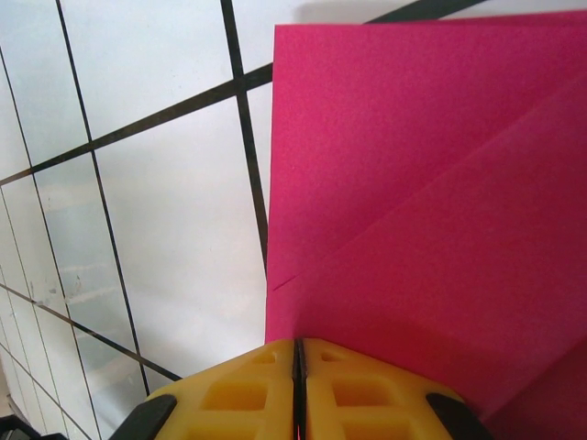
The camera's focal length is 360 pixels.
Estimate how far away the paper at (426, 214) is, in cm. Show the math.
Actual size ≈ 6.2 cm
Edge pixels: (426, 22), (426, 375)
Size in the image = 375 − 22 = 353 px
Distance from the camera = focal length × actual size ÷ size in the image = 360 × 6.2 ÷ 353 = 6.3 cm
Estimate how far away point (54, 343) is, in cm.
28.2
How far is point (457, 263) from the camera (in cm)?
6.0
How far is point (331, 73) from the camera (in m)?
0.068
